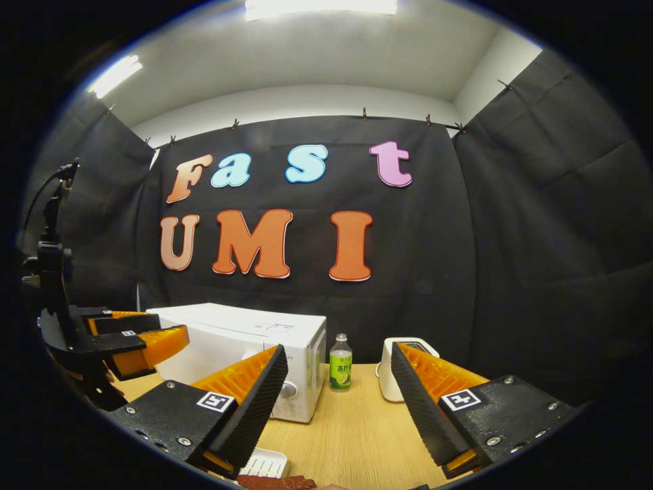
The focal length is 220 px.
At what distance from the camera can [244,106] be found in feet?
4.444

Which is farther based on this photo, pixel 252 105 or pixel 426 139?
pixel 252 105

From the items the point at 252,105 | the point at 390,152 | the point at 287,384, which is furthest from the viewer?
the point at 252,105

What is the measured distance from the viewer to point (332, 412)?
14.06 inches

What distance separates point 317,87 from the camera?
1.410 meters

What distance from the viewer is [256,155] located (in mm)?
913

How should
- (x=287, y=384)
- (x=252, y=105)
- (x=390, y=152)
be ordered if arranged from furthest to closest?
(x=252, y=105), (x=390, y=152), (x=287, y=384)

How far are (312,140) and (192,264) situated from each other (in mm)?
837

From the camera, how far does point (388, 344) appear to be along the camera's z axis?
0.501m

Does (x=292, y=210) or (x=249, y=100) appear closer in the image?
(x=292, y=210)

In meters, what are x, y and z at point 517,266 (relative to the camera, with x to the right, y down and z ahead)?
(0.680, 0.082, 0.543)

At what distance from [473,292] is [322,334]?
63.7 cm

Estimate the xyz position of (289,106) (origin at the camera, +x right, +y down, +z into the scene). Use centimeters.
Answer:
(-30.7, -122.9, 135.2)

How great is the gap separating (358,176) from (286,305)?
641mm

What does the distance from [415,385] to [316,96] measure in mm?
1964

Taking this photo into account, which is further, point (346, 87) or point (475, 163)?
point (346, 87)

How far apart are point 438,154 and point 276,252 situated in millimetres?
905

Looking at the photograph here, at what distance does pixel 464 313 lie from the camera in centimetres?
68.9

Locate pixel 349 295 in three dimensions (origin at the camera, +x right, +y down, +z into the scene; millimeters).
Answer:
(80, 202, 750)

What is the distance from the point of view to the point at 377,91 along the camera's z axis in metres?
1.549

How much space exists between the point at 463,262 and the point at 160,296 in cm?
138.0

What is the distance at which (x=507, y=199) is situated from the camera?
0.621 metres

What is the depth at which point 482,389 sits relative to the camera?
55mm
